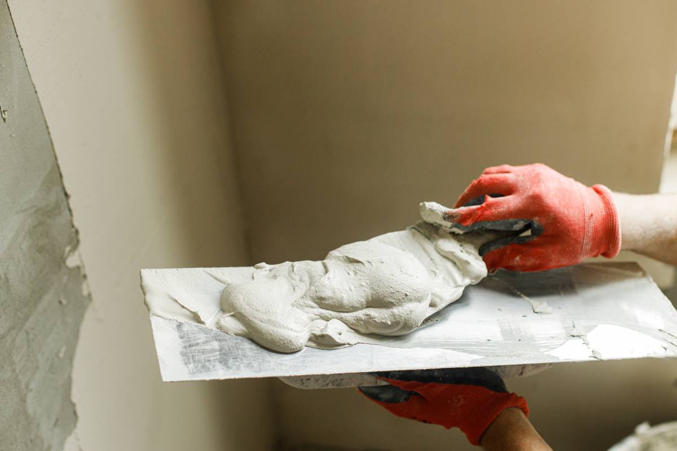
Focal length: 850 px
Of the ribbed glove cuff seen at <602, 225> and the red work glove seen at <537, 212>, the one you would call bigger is the red work glove.
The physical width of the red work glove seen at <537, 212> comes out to 117 millimeters.
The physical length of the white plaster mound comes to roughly 354 millimeters.
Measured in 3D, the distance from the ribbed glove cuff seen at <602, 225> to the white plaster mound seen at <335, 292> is 305 millimeters.
